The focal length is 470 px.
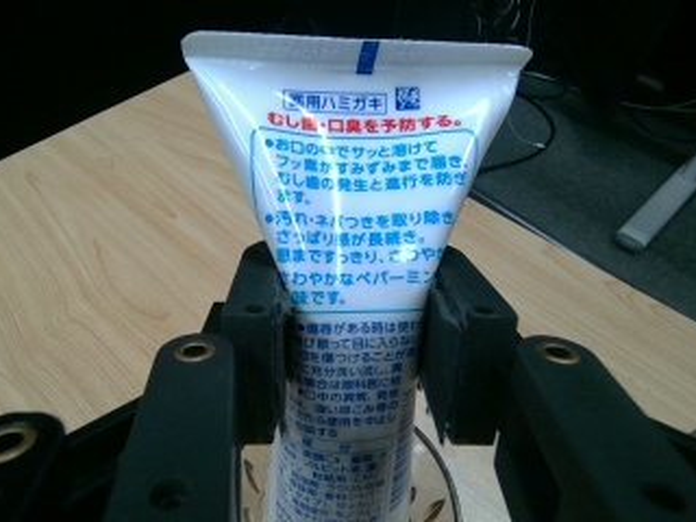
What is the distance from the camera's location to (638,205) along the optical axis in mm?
1337

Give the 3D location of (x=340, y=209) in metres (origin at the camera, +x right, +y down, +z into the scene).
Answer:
(-0.001, -0.009, 0.082)

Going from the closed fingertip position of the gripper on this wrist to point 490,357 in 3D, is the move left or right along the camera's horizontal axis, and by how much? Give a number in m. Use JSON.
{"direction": "right", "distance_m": 0.023}

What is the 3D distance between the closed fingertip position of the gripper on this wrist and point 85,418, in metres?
0.23

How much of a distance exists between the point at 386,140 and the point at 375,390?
4.6cm

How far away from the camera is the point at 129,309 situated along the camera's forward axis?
1.009 ft

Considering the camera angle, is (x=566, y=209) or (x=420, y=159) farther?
(x=566, y=209)

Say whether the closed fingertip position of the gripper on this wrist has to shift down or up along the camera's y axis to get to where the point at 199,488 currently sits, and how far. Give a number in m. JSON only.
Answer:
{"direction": "down", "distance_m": 0.016}

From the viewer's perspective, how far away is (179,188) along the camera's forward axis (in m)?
0.38

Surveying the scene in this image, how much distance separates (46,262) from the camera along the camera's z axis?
0.33m

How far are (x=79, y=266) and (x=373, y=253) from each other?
0.32 m

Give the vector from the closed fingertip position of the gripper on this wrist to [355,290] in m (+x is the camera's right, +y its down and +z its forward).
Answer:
(0.002, -0.001, -0.027)

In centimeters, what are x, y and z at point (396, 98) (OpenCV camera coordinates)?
(0.8, -2.7, 7.9)

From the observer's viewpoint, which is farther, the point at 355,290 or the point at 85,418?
the point at 85,418

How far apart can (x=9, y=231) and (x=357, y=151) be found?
14.81 inches

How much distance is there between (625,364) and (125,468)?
0.32 meters

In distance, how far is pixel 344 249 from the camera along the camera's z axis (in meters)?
0.08

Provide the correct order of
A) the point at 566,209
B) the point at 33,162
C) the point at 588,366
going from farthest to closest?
1. the point at 566,209
2. the point at 33,162
3. the point at 588,366

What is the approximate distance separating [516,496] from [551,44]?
6.182 ft

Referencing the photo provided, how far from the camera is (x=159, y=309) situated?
30.9cm

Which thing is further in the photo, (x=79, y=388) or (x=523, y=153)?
(x=523, y=153)

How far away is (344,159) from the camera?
0.264 ft

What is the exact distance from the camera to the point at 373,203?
0.08 m

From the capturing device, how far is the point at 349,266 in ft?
0.28

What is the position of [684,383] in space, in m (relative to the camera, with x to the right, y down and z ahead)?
(0.197, 0.072, 0.294)

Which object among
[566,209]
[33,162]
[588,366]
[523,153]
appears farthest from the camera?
[523,153]

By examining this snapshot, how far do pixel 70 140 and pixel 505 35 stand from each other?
149.7 centimetres
